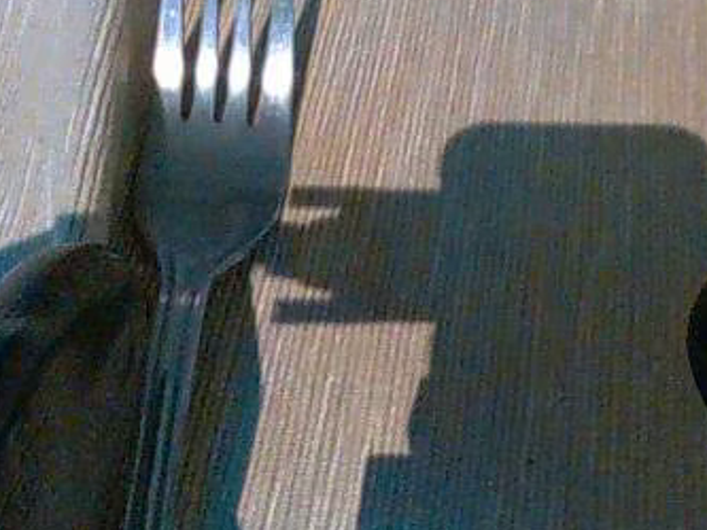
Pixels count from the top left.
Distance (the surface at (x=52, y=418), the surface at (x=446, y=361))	0.066m
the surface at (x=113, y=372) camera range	0.090m
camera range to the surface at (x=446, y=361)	0.127m
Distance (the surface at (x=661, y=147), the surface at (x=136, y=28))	0.094m
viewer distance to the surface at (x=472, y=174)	0.142m
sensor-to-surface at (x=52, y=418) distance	0.075m
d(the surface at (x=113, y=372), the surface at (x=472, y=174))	0.073m
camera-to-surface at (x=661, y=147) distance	0.146m
